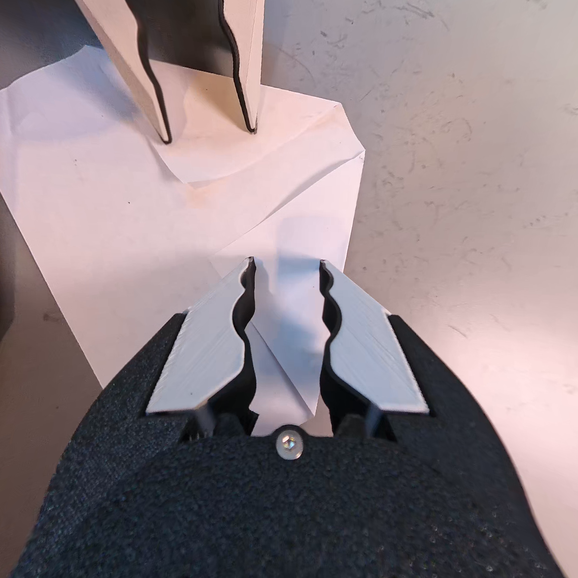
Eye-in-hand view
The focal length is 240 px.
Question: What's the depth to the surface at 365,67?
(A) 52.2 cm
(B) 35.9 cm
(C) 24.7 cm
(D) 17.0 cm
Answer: D

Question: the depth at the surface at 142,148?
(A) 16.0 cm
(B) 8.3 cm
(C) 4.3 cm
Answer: A

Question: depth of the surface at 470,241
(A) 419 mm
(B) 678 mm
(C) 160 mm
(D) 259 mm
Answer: C

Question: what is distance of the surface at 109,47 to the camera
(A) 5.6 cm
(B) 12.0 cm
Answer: B

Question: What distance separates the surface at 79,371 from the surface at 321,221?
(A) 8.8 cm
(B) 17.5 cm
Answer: B

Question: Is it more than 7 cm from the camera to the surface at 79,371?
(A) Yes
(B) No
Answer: A

